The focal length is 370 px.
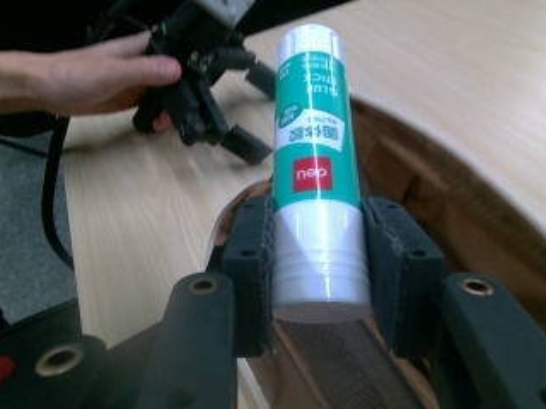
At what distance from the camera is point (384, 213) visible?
0.09m

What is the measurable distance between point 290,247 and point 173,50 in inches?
9.76

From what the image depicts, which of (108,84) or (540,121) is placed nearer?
(108,84)

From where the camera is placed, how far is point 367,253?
92 mm

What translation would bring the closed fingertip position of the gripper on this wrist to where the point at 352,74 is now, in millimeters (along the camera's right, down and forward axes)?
(74, -148, 286)

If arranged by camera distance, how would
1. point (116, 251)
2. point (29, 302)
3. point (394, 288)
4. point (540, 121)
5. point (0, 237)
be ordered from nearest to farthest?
1. point (394, 288)
2. point (116, 251)
3. point (540, 121)
4. point (29, 302)
5. point (0, 237)

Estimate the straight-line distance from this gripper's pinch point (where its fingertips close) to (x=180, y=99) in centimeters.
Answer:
20.9

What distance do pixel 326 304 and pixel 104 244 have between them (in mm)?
254

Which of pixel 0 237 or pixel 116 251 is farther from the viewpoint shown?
pixel 0 237

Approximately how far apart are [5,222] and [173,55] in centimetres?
136.5

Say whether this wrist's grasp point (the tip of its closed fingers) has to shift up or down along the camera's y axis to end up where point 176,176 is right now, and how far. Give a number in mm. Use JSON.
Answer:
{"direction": "up", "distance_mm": 31}

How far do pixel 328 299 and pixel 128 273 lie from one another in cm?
22.6

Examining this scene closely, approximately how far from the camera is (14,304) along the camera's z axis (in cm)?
110.3

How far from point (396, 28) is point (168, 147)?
12.33 inches

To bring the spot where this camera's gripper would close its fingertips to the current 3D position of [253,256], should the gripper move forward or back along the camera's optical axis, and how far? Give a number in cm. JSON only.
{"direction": "back", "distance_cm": 3.9}

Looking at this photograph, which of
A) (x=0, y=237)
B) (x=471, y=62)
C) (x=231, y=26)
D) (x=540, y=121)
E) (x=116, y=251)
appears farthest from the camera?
(x=0, y=237)

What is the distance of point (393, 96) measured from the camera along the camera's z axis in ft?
1.19

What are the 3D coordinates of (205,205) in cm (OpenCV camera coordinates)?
(-5.4, 0.1, 30.4)

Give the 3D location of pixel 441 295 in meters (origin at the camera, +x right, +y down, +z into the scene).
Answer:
(0.033, 0.018, 0.072)

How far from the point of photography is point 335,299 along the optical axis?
80 millimetres

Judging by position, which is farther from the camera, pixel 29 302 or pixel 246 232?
pixel 29 302

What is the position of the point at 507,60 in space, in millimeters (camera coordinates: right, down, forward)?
(243, -149, 373)

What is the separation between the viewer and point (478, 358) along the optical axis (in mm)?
54

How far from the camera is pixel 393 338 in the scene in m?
0.08

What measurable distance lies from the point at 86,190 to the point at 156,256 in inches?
4.43

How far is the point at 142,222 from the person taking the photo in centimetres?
30.1

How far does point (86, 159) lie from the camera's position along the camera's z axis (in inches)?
14.40
